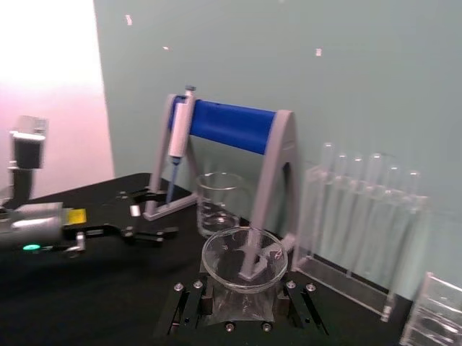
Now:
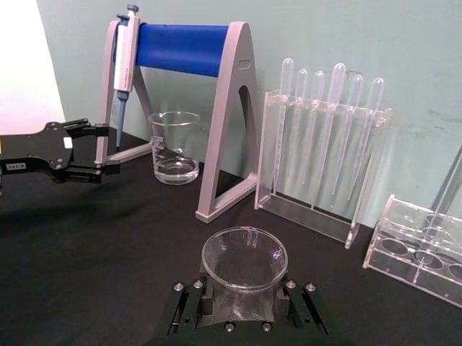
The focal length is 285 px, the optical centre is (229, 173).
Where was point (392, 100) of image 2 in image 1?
[427, 184]
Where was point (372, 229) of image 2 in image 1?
[410, 302]
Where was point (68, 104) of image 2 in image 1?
[118, 149]
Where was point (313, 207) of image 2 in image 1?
[350, 274]
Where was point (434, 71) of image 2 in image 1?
out of view
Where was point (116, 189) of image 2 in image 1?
[165, 243]
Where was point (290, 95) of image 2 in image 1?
[330, 173]
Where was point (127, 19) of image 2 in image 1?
[185, 97]
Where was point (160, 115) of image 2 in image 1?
[206, 175]
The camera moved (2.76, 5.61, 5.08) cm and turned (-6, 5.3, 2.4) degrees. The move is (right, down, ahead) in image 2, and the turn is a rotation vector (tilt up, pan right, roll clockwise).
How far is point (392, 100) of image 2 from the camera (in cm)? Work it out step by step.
Same point in image 1: (427, 184)
Lens distortion: small
With the camera's turn undone = (427, 184) rotated by (6, -5.3, -2.4) degrees = (390, 147)
Disparity in y = 147 - 100 = 47 px
Pixels from centre = 147 - 173 = -26 px
Depth = (focal length * move down - pixels from centre * move ahead) / disparity = (285 * 5.61 - (-26) * 5.08) / 47 = (1598.85 - (-132.08)) / 47 = 1730.93 / 47 = 36.8 cm
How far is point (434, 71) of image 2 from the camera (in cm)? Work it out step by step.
Same point in image 1: out of view, so can't triangulate
Depth by eye ~ 32.2 cm
